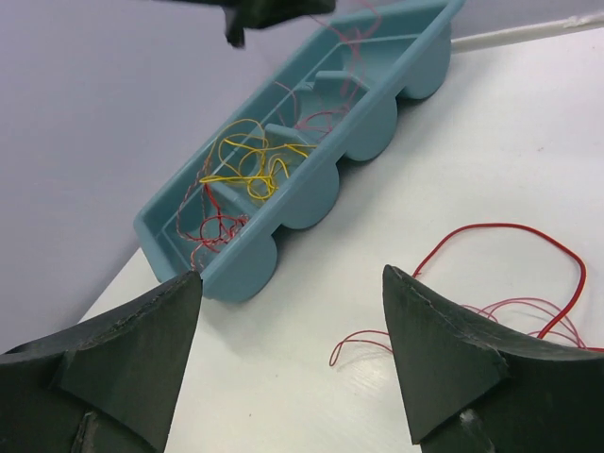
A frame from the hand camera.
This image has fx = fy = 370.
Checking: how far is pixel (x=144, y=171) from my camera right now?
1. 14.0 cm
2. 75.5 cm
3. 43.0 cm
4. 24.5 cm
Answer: 2. 75.5 cm
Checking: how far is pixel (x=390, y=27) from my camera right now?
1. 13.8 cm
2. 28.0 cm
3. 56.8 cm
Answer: 3. 56.8 cm
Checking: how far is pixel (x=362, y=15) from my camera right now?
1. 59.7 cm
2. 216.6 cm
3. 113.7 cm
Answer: 1. 59.7 cm
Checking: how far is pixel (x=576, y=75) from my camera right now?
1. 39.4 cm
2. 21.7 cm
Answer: 1. 39.4 cm
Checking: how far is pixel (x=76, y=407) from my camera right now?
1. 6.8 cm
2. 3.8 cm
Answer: 1. 6.8 cm
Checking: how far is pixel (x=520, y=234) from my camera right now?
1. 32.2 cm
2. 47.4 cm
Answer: 1. 32.2 cm
